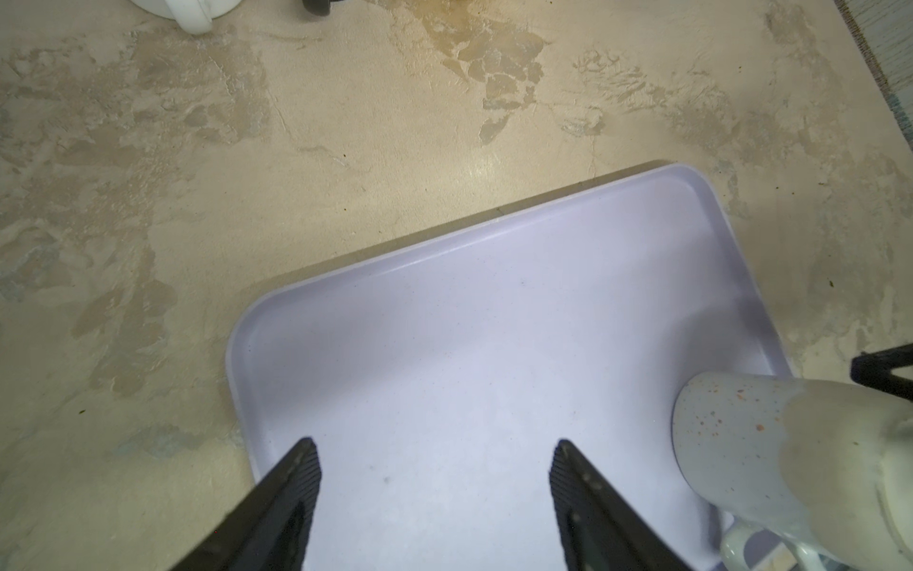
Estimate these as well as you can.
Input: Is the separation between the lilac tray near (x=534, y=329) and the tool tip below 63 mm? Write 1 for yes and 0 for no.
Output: 0
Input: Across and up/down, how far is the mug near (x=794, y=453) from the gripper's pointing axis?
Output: right by 191 mm, down by 67 mm
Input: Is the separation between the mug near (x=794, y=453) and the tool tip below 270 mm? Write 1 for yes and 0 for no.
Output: 1
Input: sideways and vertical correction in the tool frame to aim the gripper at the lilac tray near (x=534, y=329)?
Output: right by 69 mm, down by 44 mm
